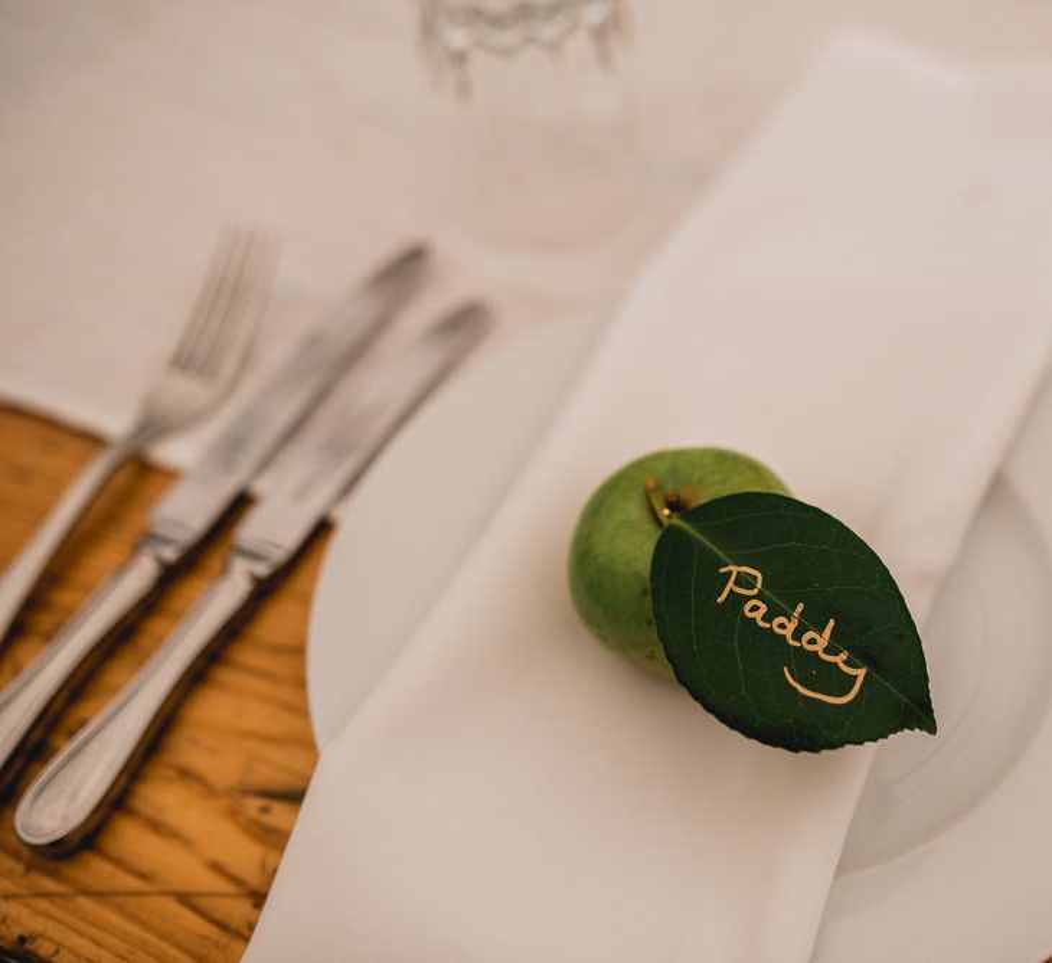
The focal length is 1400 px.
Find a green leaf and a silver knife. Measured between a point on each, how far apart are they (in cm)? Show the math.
Green leaf: at (786, 624), depth ≈ 31.5 cm
Silver knife: at (244, 581), depth ≈ 39.7 cm
Difference across the image ≈ 13.8 cm
Depth difference = 39.7 - 31.5 = 8.2 cm
Total distance = √(difference across the image² + depth difference²) = √(13.8² + 8.2²) = 16.1 cm
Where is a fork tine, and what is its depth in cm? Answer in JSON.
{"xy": [229, 309], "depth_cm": 49.6}
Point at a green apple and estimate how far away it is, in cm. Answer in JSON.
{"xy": [636, 538], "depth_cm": 33.6}
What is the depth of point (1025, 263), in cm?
38.4
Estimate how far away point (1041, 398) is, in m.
0.371
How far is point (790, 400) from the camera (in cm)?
38.7
